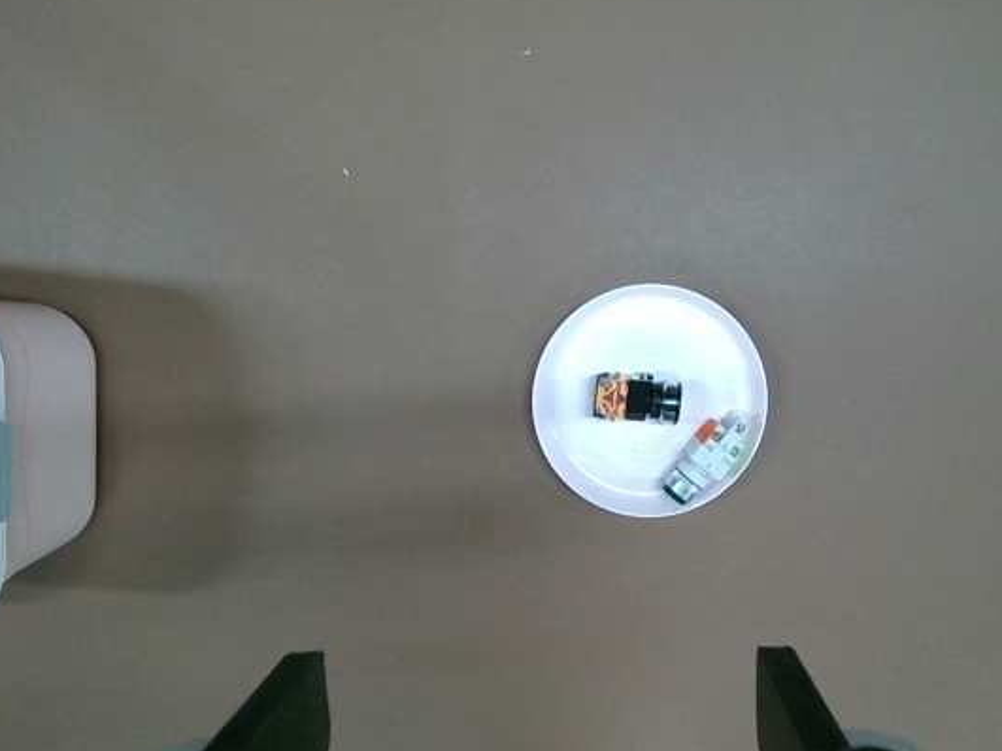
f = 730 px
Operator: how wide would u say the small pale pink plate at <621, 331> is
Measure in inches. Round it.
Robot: 7 inches
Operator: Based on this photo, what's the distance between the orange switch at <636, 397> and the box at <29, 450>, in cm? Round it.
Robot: 43 centimetres
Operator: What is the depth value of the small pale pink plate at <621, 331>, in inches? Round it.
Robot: 23 inches
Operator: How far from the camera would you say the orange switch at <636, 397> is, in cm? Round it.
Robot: 56 centimetres
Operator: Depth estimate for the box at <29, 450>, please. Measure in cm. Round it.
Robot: 49 centimetres
